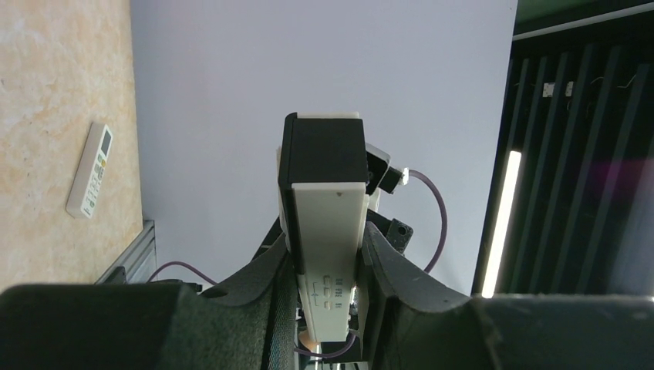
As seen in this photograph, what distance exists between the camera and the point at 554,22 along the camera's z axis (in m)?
2.18

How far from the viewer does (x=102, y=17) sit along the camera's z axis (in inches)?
21.28

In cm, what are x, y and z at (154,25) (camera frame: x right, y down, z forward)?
(-38.7, -34.8, 71.7)

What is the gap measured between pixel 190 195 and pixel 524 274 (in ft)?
7.81

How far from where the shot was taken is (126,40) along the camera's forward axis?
0.63 m

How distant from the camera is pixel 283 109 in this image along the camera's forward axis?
81.8 centimetres

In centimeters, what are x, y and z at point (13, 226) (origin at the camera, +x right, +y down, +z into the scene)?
(-33.9, 4.4, 35.1)

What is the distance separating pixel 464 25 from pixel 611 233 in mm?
1895

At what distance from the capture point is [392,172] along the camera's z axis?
317 mm

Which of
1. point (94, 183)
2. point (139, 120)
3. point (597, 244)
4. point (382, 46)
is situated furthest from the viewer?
point (597, 244)

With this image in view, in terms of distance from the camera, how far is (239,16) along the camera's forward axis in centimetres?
74.8

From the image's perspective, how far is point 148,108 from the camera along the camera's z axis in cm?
75.3

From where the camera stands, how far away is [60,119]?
42.9 cm

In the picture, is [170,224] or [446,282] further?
[446,282]

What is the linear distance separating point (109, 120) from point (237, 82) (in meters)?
0.29

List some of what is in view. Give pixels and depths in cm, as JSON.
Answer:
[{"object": "remote control", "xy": [91, 171], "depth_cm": 47.5}]

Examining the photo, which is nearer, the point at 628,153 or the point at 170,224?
the point at 170,224

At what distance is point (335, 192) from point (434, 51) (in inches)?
34.89
